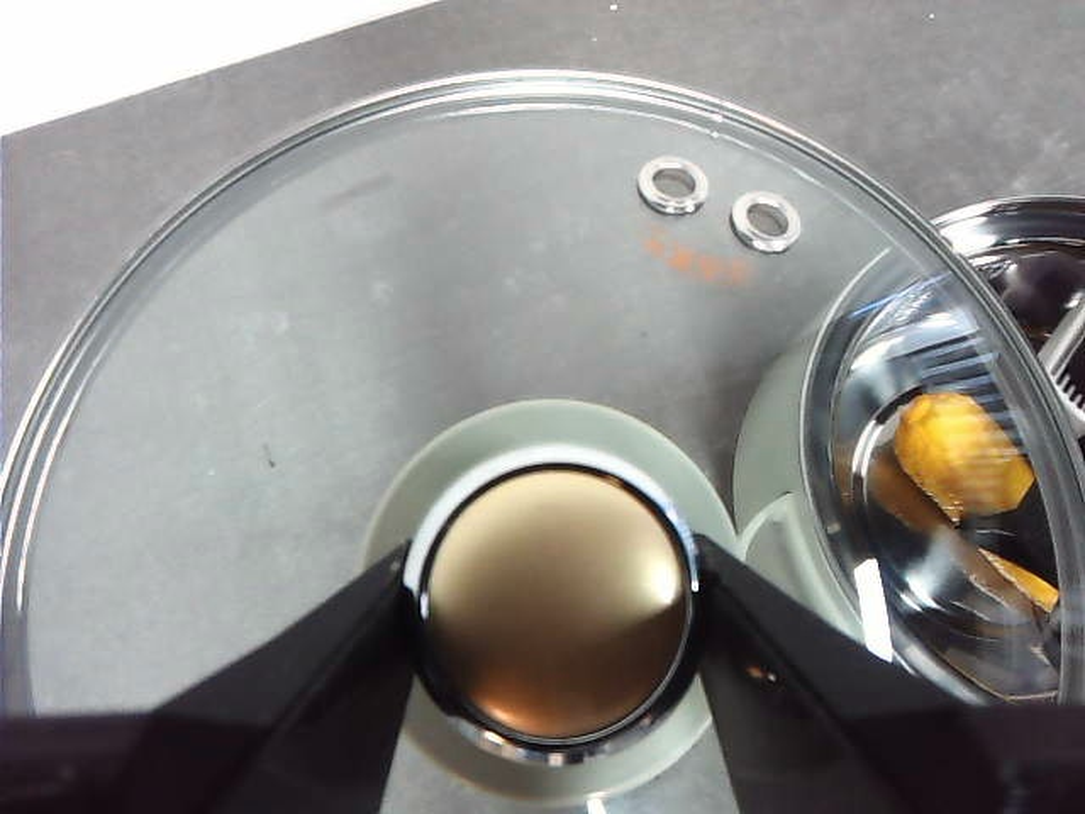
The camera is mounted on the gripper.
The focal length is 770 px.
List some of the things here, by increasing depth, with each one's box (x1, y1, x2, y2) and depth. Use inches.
yellow food piece: [980, 548, 1060, 614], 13.4 in
yellow food piece: [893, 392, 1034, 524], 13.8 in

